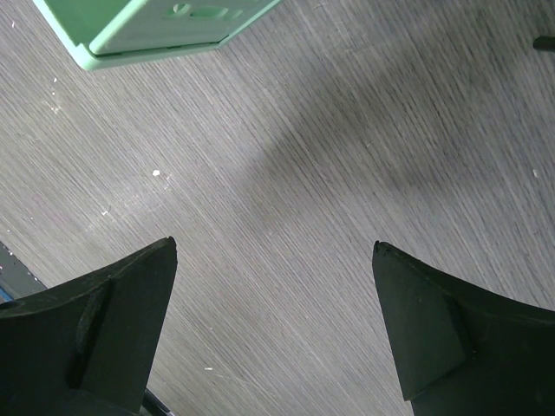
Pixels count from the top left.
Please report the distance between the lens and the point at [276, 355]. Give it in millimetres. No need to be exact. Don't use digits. Two hundred sixty-seven millimetres.
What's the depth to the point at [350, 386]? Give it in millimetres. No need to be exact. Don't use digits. Two hundred sixty-one millimetres.
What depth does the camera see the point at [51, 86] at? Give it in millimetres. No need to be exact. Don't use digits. Two hundred six millimetres.
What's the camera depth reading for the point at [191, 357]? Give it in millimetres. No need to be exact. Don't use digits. Three hundred millimetres.
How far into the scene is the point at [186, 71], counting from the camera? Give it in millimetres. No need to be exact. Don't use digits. One hundred seventy-nine millimetres.
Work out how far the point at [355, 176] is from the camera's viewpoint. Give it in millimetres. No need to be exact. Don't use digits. One hundred eighty-one millimetres.
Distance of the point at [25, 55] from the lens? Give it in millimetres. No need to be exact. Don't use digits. Two hundred one millimetres.
